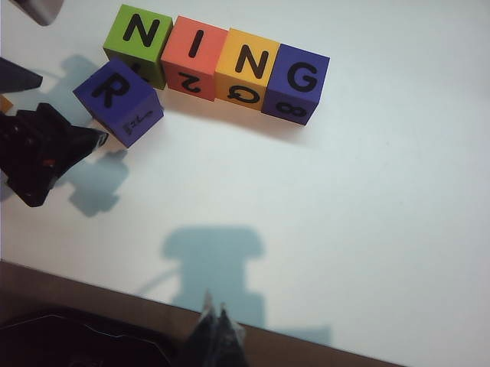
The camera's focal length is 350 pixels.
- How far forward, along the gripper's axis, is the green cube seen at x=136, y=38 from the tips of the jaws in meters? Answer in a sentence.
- Moving straight along its axis, the tool tip reaches the level of the green cube seen at x=136, y=38 after 0.283 m.
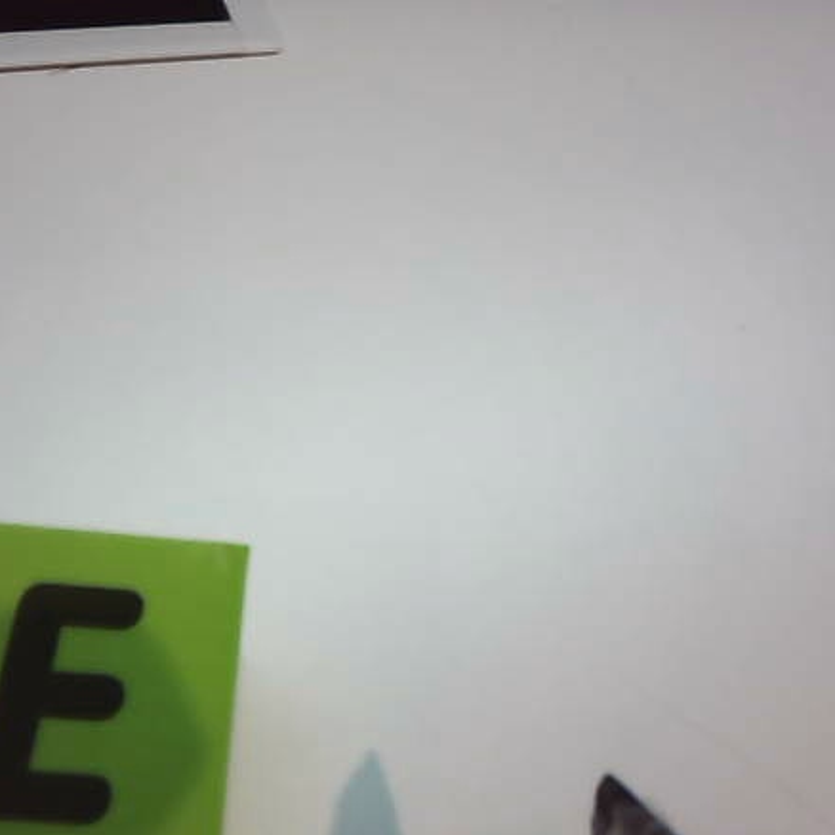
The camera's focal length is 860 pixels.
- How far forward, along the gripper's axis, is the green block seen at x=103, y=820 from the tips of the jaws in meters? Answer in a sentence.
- Moving straight along its axis, the tool tip reaches the level of the green block after 0.008 m.
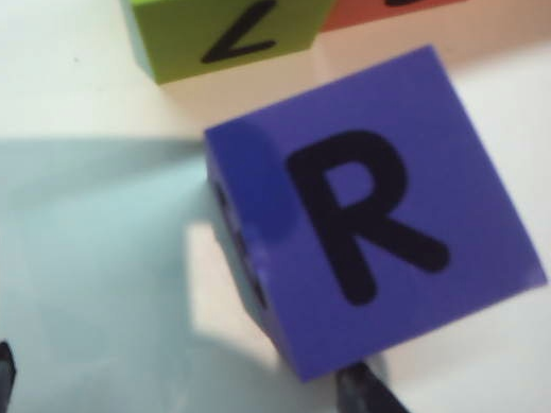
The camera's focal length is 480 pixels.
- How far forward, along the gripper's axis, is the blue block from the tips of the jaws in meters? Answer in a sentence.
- Moving straight along its axis, the tool tip reaches the level of the blue block after 0.010 m.
